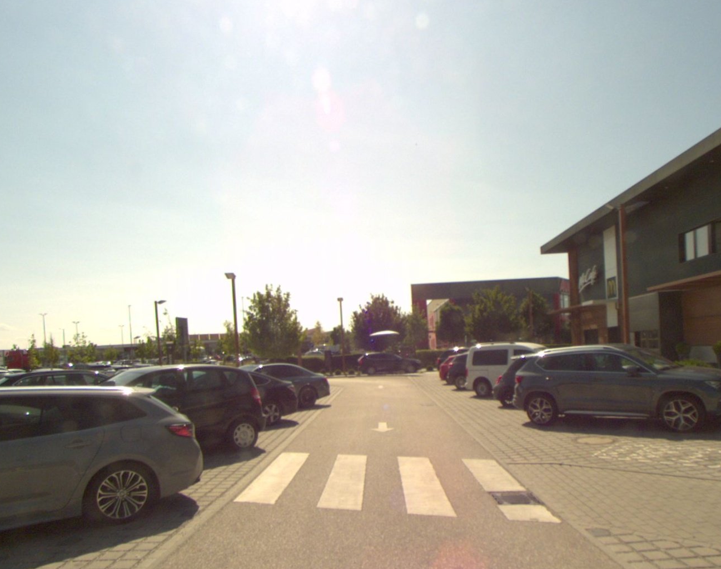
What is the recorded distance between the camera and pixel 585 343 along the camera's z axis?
36.2m

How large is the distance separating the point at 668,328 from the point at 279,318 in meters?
19.2

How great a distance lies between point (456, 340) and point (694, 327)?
50.6 m

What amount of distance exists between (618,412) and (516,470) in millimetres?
3040

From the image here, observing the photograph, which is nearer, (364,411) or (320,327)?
(364,411)

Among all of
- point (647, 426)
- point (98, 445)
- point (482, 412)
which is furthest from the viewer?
point (482, 412)

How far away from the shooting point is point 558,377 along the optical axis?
10.0 metres

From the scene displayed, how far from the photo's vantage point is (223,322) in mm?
75009

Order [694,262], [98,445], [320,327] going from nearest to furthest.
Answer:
[98,445]
[694,262]
[320,327]

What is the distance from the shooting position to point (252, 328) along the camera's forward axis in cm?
2517

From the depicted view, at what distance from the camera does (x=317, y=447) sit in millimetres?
9540

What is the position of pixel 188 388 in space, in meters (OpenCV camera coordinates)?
(-3.34, 2.07, 9.75)

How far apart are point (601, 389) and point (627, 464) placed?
2554 mm

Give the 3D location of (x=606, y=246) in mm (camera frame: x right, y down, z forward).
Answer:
(15973, -2299, 33019)

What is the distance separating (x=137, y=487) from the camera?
195 inches

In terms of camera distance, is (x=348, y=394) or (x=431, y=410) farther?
(x=348, y=394)

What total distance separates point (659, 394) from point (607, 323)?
26299mm

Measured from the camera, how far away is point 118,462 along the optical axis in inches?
194

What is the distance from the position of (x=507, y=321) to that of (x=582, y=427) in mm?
32987

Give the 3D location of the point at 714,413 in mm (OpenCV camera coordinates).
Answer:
(5916, 2149, 8003)

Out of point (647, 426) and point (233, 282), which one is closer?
point (647, 426)

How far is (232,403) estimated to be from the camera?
28.5 feet

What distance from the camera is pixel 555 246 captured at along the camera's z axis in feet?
124
